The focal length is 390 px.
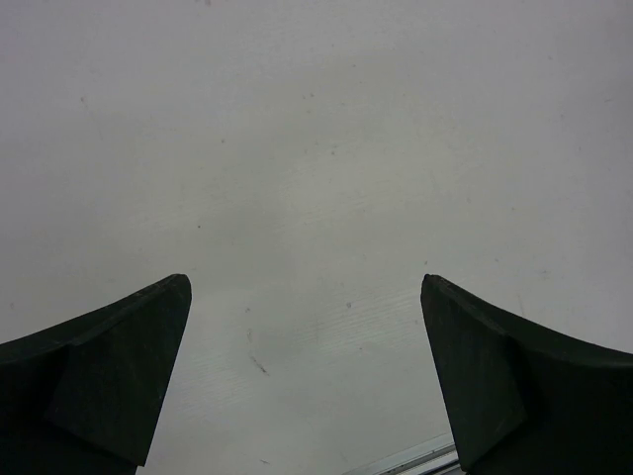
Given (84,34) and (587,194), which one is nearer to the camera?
(84,34)

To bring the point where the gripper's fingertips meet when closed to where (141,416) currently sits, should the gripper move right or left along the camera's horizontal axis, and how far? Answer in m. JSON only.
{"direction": "left", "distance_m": 0.045}

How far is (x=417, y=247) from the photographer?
36.8 cm

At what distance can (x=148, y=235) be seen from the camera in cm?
32.9

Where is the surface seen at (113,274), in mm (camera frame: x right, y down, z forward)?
(-174, 27, 323)

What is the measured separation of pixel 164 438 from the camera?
1.059 ft

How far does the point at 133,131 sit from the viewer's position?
332 mm

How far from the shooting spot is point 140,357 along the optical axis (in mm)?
111

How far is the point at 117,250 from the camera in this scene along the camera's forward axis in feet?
1.066

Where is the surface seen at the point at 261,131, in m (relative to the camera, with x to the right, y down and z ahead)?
(-0.052, -0.101, 0.350)

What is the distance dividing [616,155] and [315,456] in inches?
17.16

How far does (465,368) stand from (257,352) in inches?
10.19

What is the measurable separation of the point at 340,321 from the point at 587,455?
0.961 ft

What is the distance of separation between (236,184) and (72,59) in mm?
175

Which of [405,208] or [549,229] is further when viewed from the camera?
[549,229]

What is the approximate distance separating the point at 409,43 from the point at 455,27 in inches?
2.11

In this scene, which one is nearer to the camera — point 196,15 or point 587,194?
point 196,15

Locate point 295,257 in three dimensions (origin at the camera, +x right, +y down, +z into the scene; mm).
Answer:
(-22, 13, 349)

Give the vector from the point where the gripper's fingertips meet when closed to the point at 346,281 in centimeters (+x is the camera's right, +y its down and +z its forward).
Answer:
(3.1, 1.9, 20.6)

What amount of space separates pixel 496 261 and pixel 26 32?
0.469 metres

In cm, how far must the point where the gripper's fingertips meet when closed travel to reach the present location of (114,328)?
7.0

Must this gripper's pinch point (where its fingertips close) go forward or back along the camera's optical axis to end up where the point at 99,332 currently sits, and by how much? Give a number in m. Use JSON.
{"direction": "back", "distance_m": 0.060}

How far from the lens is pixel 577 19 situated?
1.350 ft

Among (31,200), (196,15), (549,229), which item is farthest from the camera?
(549,229)

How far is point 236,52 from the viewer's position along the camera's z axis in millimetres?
351

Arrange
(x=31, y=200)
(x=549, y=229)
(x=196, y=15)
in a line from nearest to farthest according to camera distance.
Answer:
(x=31, y=200) → (x=196, y=15) → (x=549, y=229)

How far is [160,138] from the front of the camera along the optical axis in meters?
0.335
